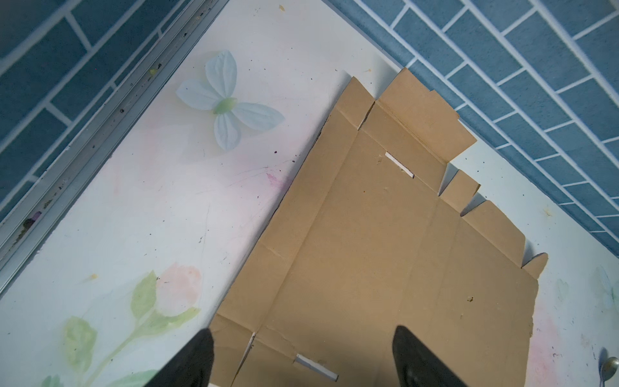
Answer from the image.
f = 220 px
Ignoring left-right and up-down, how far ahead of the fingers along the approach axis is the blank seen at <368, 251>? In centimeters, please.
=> 16.9 centimeters ahead.
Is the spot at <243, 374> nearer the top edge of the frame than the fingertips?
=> No.
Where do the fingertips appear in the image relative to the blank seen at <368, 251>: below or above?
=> In the image, the fingertips are below the blank seen at <368, 251>.
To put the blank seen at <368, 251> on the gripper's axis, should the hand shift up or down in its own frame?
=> Move down.
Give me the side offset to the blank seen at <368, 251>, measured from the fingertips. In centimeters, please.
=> Approximately 9.1 centimeters to the right.
